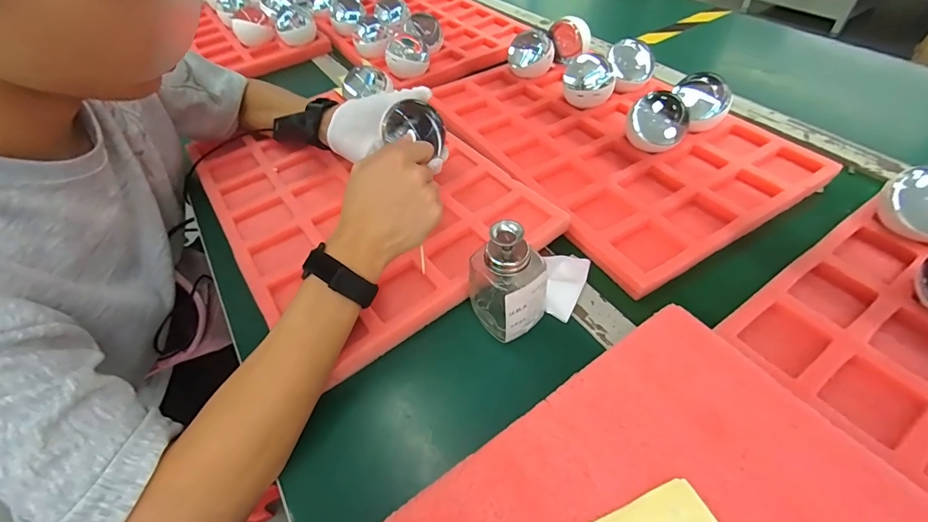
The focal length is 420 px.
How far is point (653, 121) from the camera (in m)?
0.515
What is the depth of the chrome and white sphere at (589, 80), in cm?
62.6
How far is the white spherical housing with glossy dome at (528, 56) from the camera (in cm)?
71.2
